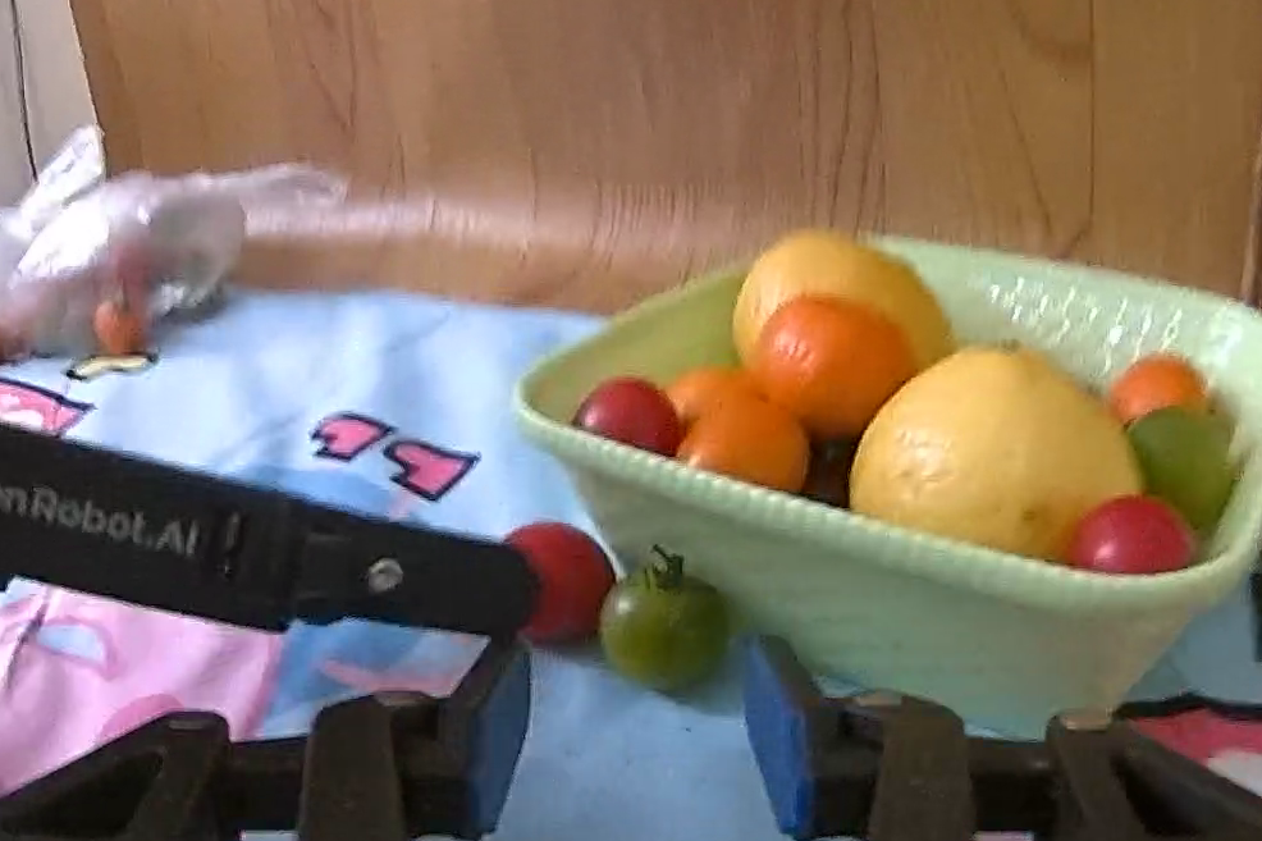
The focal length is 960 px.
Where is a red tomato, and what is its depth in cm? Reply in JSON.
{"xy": [574, 572], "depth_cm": 21.4}
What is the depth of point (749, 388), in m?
0.228
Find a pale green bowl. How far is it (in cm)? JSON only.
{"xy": [926, 624], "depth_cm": 16.9}
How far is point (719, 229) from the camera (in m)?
0.425
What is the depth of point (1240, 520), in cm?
15.2
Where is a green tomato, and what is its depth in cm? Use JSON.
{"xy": [663, 624], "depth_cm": 19.7}
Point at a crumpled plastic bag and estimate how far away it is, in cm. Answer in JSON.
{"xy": [81, 265], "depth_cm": 44.1}
